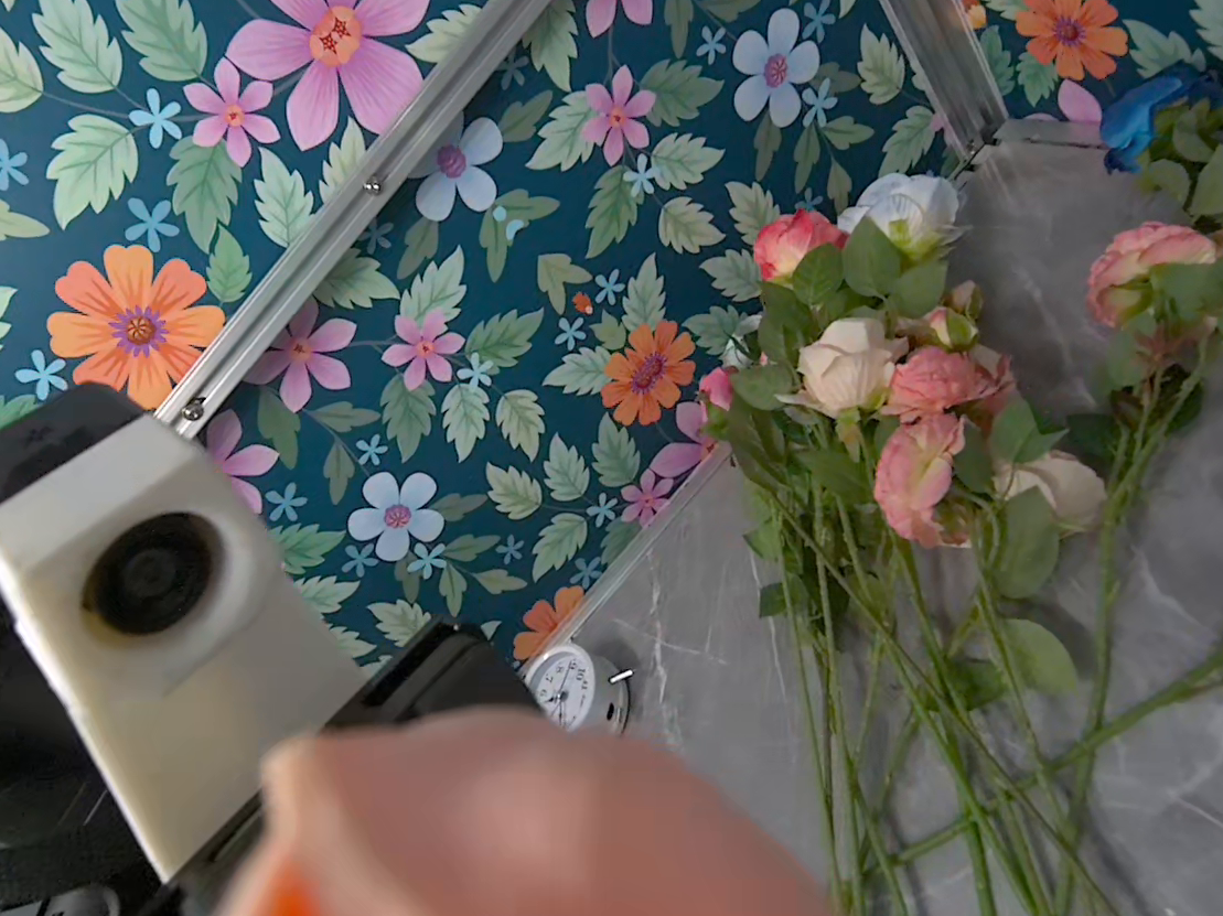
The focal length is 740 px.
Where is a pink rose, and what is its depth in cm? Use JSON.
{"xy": [915, 466], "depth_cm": 45.2}
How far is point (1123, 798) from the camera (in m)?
0.370
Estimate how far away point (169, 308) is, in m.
0.560
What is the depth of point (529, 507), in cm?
73.5
